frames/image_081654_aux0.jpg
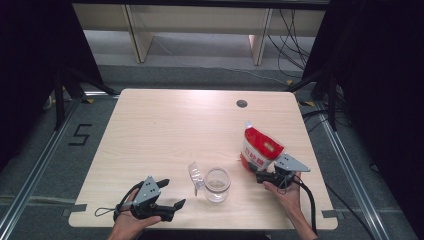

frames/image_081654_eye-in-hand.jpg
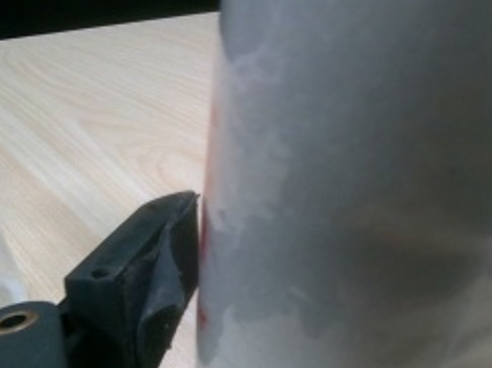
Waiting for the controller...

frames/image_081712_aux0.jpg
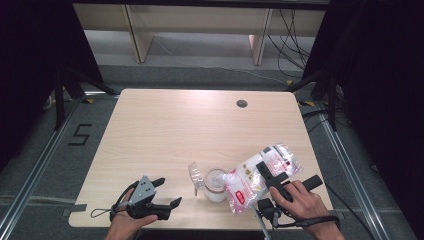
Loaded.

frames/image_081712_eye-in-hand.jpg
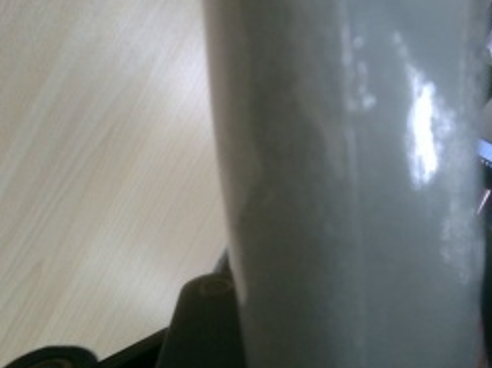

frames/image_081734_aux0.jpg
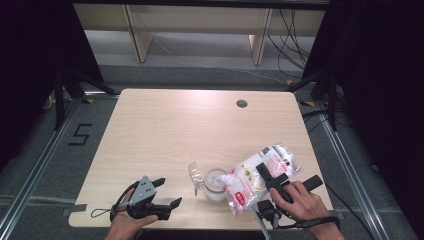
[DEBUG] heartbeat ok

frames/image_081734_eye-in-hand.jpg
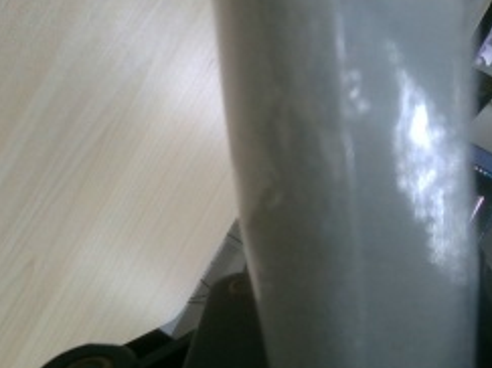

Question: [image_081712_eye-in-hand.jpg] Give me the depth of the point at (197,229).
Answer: I'd say 52.8 cm.

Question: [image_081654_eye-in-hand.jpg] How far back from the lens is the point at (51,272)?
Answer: 20.0 cm, roughly.

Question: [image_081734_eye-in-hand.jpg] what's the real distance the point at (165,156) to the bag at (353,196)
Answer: Best guess: 34.3 cm.

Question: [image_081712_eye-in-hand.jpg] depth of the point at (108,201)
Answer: That's 33.6 cm.

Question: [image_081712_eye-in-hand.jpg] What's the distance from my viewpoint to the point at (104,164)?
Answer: 30.9 cm.

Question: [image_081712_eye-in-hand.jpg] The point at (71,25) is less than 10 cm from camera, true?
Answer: No.

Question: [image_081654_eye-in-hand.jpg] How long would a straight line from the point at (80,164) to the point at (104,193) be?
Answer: It's about 4.2 cm.

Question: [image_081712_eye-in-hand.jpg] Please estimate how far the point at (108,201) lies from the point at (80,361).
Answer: It's about 27.7 cm.

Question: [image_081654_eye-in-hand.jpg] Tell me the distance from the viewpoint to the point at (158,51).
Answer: 49.4 cm or so.

